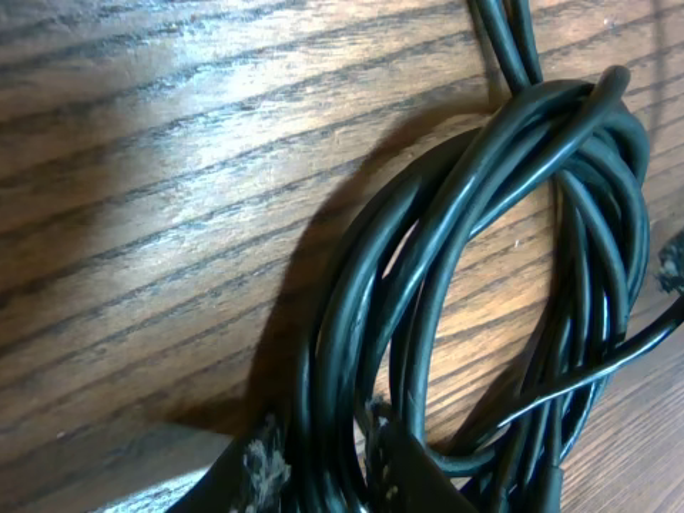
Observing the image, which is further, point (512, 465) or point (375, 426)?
point (512, 465)

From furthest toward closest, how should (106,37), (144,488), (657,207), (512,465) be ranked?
(657,207), (512,465), (144,488), (106,37)

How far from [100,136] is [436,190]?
0.193 feet

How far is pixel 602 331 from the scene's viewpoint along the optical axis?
13.7 cm

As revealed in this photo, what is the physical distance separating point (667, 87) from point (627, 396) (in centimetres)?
11.9

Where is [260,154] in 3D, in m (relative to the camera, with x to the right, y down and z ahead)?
(-0.014, -0.018, 0.079)

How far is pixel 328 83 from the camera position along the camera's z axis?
83 millimetres

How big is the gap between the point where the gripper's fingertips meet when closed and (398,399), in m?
0.015

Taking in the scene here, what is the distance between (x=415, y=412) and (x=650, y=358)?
0.478 feet

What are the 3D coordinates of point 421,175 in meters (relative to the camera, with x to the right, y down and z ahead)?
(0.015, -0.015, 0.088)

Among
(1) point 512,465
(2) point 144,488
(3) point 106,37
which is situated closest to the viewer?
(3) point 106,37

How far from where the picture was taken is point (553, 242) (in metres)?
0.132

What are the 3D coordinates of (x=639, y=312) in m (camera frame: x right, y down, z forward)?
(0.110, 0.021, 0.172)

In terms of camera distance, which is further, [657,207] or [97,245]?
[657,207]

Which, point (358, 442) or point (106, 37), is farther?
point (358, 442)

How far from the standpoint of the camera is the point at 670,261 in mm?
152

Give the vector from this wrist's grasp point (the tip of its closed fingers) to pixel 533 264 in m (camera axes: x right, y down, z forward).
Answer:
(0.056, -0.032, 0.034)

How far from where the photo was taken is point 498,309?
0.126 meters

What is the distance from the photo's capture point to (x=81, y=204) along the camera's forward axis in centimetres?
6.7

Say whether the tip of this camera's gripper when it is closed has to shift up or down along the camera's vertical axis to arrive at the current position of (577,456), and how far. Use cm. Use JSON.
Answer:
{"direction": "down", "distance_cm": 4.3}

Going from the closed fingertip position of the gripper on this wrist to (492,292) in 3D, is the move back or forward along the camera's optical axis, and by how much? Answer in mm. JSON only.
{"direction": "forward", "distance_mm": 28}

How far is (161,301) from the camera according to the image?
0.254 ft

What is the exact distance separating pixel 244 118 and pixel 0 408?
5.9 cm

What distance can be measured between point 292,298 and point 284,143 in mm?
30

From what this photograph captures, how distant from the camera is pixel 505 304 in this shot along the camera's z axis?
0.127 metres

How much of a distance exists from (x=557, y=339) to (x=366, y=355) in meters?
0.075

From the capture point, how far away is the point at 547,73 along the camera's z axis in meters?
0.112
